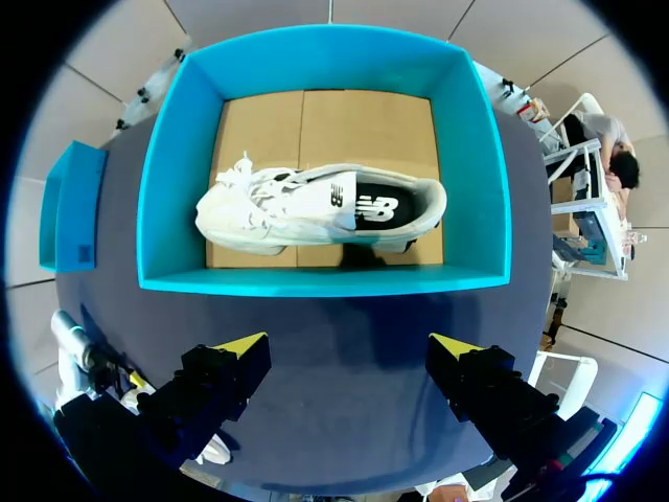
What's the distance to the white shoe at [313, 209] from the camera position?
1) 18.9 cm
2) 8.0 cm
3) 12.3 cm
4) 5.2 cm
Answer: 1) 18.9 cm
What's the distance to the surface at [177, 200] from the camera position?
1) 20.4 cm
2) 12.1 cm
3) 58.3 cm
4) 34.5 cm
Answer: 1) 20.4 cm
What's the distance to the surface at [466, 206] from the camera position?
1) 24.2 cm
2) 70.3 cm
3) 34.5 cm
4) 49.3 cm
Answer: 1) 24.2 cm
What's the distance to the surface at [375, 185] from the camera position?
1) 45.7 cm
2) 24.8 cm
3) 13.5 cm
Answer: 2) 24.8 cm
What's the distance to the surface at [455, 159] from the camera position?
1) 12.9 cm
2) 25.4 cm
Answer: 2) 25.4 cm
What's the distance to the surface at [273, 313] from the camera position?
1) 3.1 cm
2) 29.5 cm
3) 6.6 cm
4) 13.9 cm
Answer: 2) 29.5 cm
